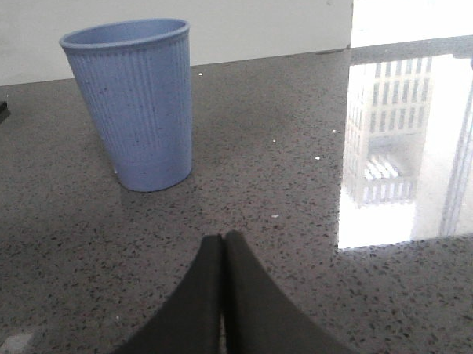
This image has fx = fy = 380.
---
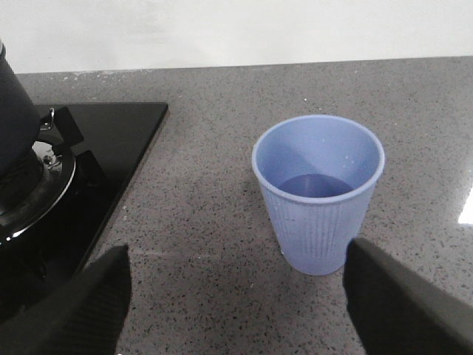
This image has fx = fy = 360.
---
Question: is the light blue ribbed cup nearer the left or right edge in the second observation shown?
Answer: right

